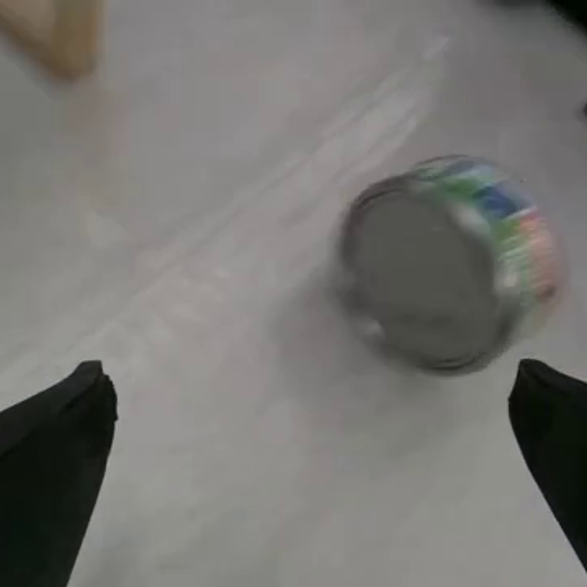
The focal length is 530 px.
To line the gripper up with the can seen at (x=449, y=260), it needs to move 2.2 inches to the right.
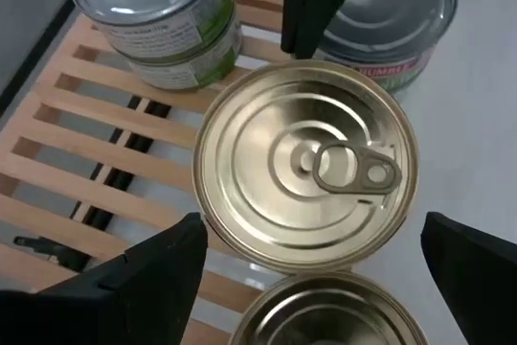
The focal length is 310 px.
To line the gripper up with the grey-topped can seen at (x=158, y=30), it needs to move 3.1 inches to the left.
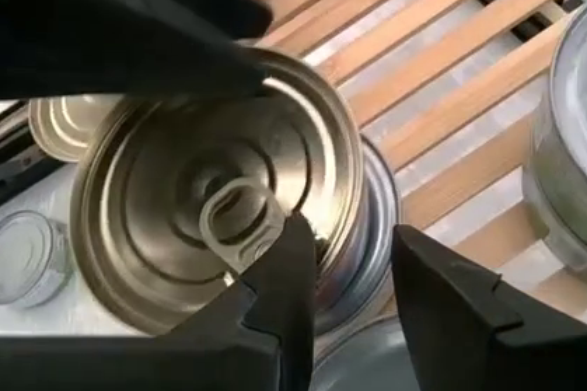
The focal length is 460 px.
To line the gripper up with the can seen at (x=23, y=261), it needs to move 10.6 inches to the left.
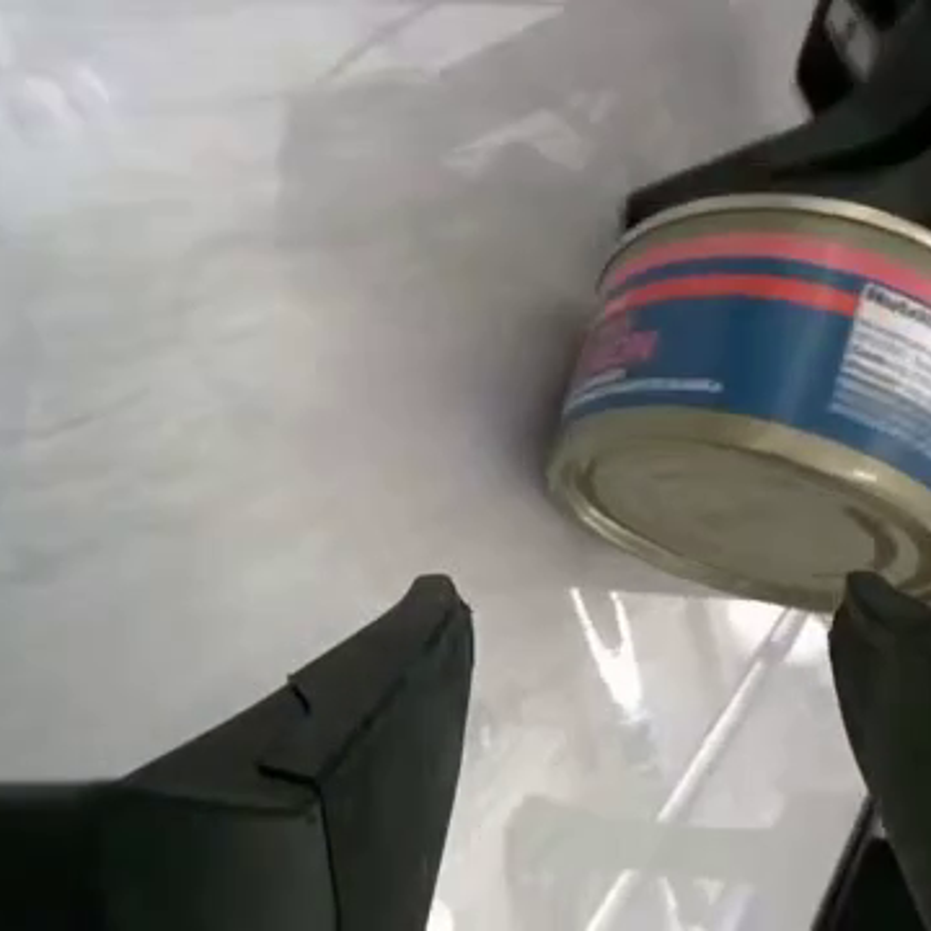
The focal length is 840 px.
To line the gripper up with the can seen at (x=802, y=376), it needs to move 1.0 inches to the right.
